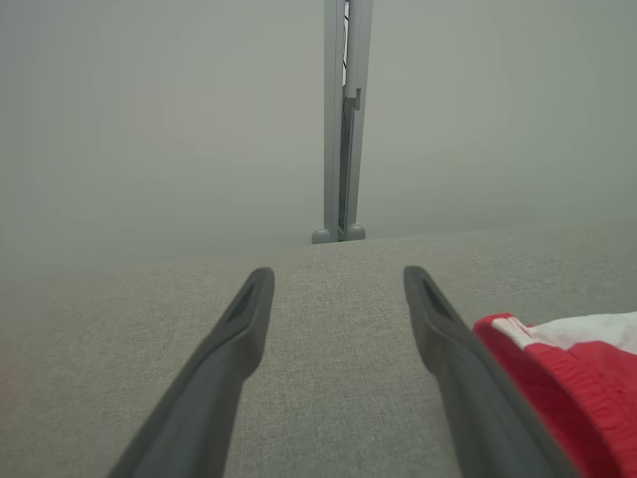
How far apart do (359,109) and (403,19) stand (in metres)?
0.151

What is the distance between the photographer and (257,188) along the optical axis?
2.037ft

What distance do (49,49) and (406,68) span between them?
0.535m

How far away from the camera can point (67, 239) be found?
24.29 inches

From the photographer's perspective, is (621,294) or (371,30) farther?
(371,30)

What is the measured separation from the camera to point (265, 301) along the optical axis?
0.091 metres

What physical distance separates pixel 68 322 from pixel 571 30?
2.751 ft

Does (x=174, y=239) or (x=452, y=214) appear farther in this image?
(x=452, y=214)

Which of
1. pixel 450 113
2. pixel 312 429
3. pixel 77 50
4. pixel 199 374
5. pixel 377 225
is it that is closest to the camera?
pixel 199 374

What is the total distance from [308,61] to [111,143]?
1.125ft

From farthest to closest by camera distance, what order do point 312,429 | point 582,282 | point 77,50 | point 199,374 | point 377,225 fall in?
point 377,225 > point 77,50 > point 582,282 > point 312,429 > point 199,374

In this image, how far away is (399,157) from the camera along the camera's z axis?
2.079ft

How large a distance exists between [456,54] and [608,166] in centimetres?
47.4

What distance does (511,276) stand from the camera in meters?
0.306

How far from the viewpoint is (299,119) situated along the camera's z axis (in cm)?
57.1

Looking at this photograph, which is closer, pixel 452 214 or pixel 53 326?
pixel 53 326

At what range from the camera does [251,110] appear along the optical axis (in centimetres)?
55.3

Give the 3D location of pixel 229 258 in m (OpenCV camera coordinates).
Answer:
(-0.096, 0.022, 0.366)

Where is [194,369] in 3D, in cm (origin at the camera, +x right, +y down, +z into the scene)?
(-2.5, 2.6, 6.7)

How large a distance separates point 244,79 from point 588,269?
1.753 feet

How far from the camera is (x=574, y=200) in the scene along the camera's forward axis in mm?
727

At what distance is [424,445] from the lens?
16.8cm

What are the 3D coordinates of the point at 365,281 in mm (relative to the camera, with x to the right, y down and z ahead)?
(46, 41, 308)
